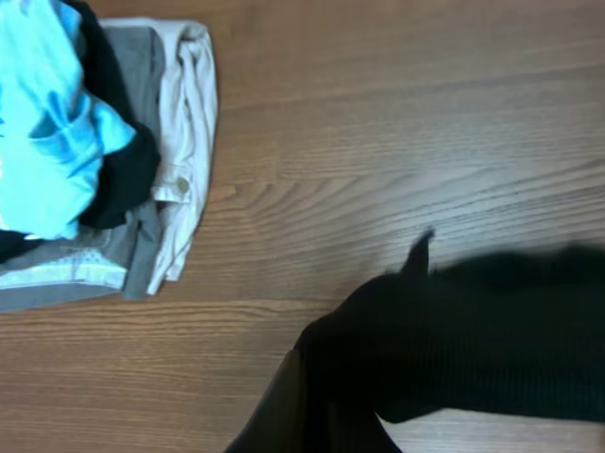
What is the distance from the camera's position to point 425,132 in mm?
416

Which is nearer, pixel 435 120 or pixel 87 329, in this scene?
pixel 435 120

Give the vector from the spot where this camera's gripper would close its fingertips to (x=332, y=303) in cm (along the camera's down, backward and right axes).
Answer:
(4.5, -32.2, 2.8)

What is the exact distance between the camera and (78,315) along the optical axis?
0.47 m

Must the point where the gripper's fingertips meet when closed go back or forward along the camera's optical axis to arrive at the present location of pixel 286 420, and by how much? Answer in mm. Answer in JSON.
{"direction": "back", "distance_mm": 32}

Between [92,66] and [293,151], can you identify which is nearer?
[92,66]

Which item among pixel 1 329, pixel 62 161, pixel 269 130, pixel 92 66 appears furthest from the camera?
pixel 1 329

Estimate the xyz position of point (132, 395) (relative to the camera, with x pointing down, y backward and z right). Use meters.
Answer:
(0.183, -0.446, -0.182)

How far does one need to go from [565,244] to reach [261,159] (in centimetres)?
31.6

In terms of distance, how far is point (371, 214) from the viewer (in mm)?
418

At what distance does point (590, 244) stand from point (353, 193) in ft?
0.76

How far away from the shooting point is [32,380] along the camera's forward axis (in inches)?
18.48

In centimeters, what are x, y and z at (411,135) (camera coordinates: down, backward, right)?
(-9.4, -41.8, 11.3)

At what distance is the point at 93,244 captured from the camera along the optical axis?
1.309 ft

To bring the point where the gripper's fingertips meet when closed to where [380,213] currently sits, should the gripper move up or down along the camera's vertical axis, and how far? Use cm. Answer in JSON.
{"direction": "up", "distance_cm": 4.8}

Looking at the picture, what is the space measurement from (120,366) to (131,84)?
0.970 ft

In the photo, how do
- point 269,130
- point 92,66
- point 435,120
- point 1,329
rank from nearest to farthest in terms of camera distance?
point 92,66, point 435,120, point 269,130, point 1,329

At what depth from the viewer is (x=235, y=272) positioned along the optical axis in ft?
1.44

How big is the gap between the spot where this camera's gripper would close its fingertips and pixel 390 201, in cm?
33.7

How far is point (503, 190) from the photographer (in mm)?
396

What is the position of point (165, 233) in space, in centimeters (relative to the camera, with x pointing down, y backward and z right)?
(0.7, -42.9, -14.1)

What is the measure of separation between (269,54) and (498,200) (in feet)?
0.95

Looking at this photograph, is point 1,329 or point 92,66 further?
point 1,329

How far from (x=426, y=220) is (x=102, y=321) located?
14.47 inches

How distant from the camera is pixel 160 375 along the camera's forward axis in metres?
0.44

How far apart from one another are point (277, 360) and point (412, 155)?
0.827ft

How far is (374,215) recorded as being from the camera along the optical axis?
417 millimetres
